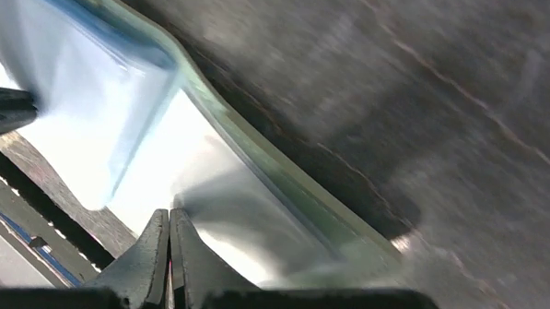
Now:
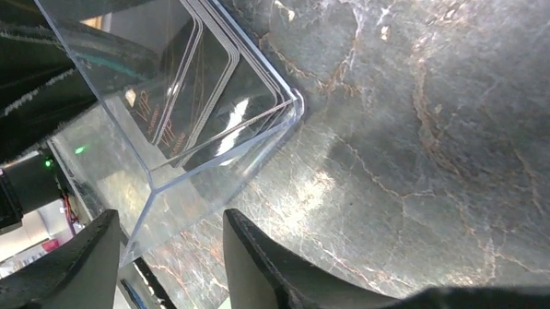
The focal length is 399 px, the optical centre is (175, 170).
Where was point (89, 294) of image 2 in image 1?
on the gripper
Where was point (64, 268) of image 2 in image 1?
on the gripper
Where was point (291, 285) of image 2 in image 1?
on the gripper
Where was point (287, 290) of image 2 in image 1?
on the gripper
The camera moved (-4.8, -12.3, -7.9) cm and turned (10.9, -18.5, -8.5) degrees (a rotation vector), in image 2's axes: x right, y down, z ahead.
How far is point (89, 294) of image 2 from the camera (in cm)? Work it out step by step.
In image 1: it moves with the camera, so can't triangulate
Estimated depth ≈ 9.7 cm
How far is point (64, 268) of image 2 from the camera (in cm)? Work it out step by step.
In image 1: it moves with the camera, so can't triangulate
Estimated depth ≈ 8.9 cm
